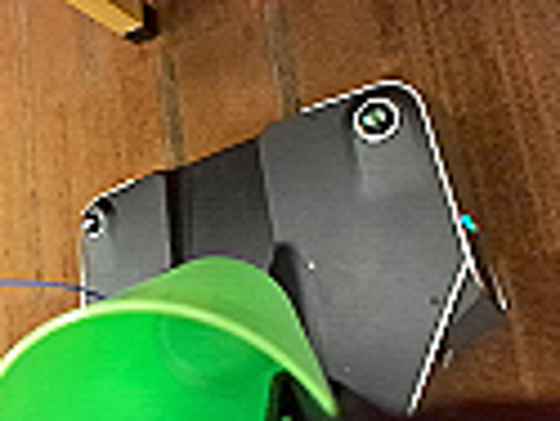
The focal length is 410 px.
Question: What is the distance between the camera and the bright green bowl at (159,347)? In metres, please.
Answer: It's roughly 0.164 m from the lens.

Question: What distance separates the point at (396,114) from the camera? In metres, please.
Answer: Close to 0.512 m.

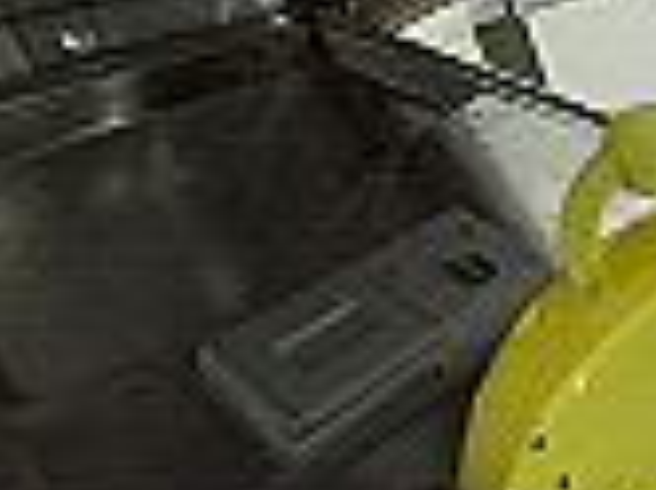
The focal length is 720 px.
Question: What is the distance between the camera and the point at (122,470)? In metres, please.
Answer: It's roughly 0.333 m from the lens.

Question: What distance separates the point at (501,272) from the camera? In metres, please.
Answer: Close to 0.401 m.

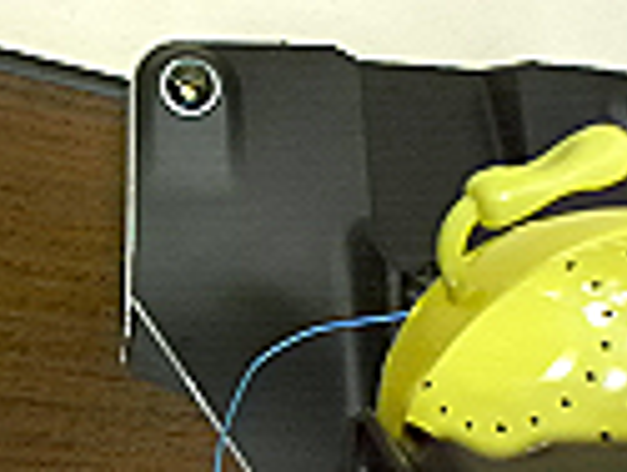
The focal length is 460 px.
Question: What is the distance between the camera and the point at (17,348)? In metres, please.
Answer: It's roughly 0.536 m from the lens.

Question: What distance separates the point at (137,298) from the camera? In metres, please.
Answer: Close to 0.403 m.

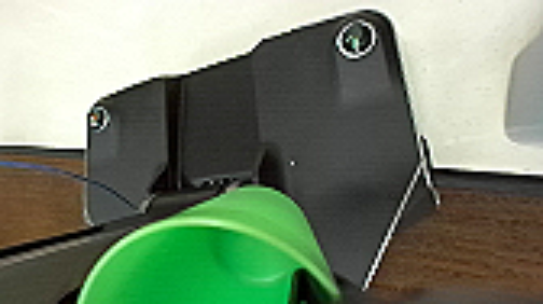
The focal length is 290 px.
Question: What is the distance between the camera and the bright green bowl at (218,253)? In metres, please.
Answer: It's roughly 0.168 m from the lens.

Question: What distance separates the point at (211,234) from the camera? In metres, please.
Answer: Close to 0.167 m.

